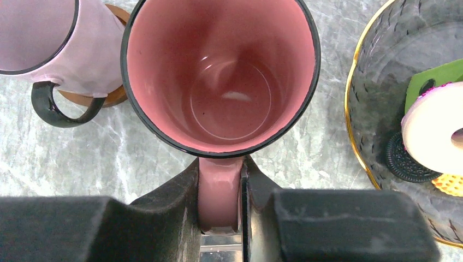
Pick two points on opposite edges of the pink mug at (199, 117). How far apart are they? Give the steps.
Actual size ≈ 6.7 cm
Opposite edges: (140, 117), (299, 117)
Size in pixels = 299 - 140 = 159 px
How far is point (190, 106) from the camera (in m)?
0.164
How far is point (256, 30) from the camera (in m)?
0.134
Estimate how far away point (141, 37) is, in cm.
10.7
